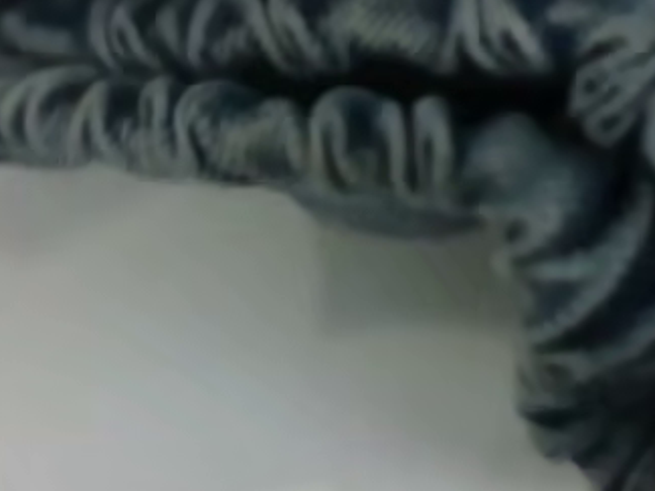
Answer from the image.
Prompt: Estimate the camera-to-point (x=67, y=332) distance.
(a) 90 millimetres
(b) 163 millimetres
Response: b

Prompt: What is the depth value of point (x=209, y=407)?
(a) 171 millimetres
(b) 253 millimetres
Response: a

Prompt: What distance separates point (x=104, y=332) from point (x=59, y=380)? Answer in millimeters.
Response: 9 millimetres

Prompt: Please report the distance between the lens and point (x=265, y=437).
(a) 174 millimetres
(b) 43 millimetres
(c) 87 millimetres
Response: a

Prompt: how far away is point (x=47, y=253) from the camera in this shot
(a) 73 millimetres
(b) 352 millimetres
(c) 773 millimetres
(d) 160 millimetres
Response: d

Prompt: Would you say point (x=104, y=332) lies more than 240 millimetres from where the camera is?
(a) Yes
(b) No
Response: b

